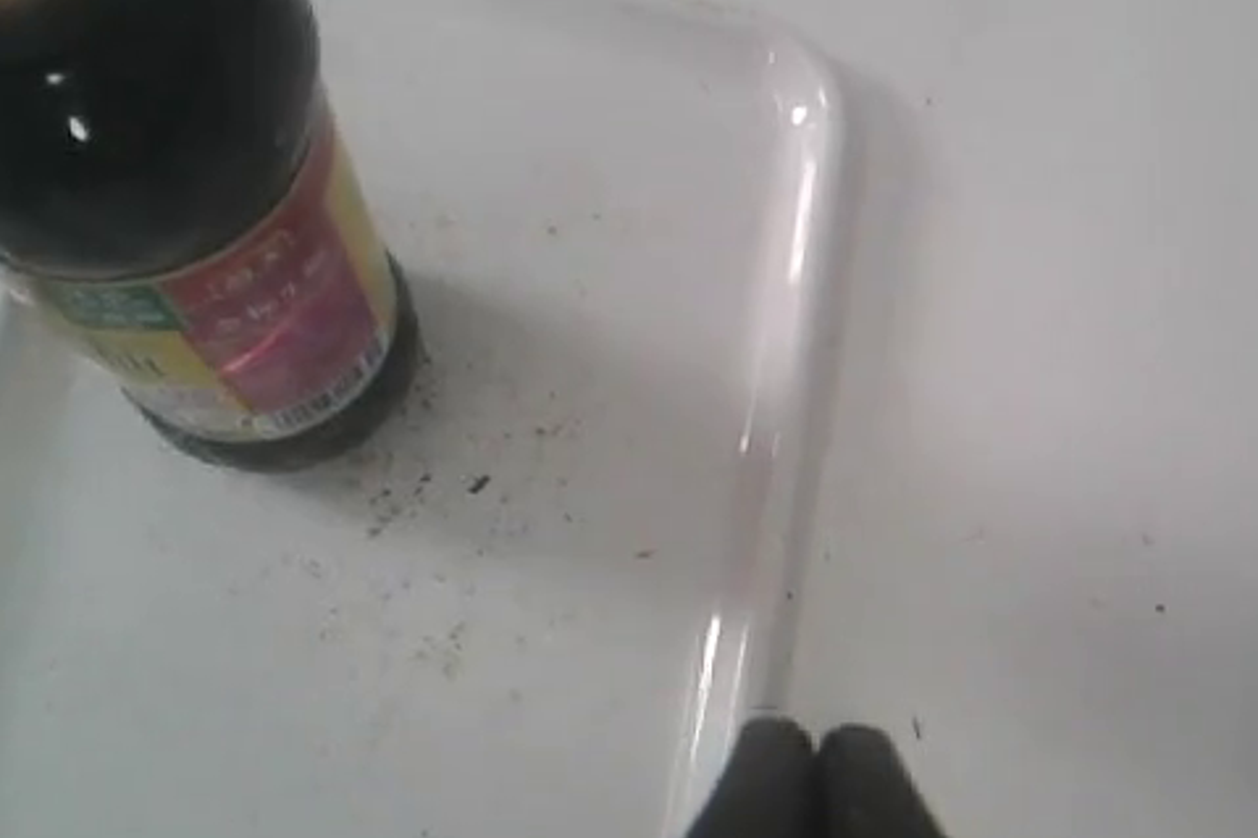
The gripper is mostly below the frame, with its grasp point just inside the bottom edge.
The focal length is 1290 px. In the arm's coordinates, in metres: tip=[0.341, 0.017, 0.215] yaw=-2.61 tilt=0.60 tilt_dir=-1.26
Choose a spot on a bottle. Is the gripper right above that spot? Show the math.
Bottle: pixel (174, 211)
Spot straight below the gripper: (667, 801)
Offset right in the image ≈ -0.081 m
Offset up in the image ≈ 0.080 m
Image right, in the arm's axes = (cos(yaw), sin(yaw)) = (cos(-2.61), sin(-2.61)) = (-0.862, -0.507)
Image up, in the arm's axes = (-sin(yaw), cos(yaw)) = (0.507, -0.862)
Move = offset right * image right + offset up * image up = -0.081 * (-0.862, -0.507) + 0.080 * (0.507, -0.862) = (0.110, -0.028) m
Goal = tip + move = (0.341, 0.017) + (0.110, -0.028) = (0.451, -0.011) m
Length of the move = sqrt(0.110^2 + (-0.028)^2) = 0.114 m
Lined up (within 0.02 m)? 0.114 >= 0.02, so no
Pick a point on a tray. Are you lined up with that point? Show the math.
Tray: pixel (361, 726)
Spot straight below the gripper: (667, 801)
Offset right in the image ≈ -0.075 m
Offset up in the image ≈ 0.017 m
Image right, in the arm's axes = (cos(yaw), sin(yaw)) = (cos(-2.61), sin(-2.61)) = (-0.862, -0.507)
Image up, in the arm's axes = (-sin(yaw), cos(yaw)) = (0.507, -0.862)
Move = offset right * image right + offset up * image up = -0.075 * (-0.862, -0.507) + 0.017 * (0.507, -0.862) = (0.073, 0.023) m
Goal = tip + move = (0.341, 0.017) + (0.073, 0.023) = (0.414, 0.040) m
Length of the move = sqrt(0.073^2 + 0.023^2) = 0.077 m
Lined up (within 0.02 m)? 0.077 >= 0.02, so no
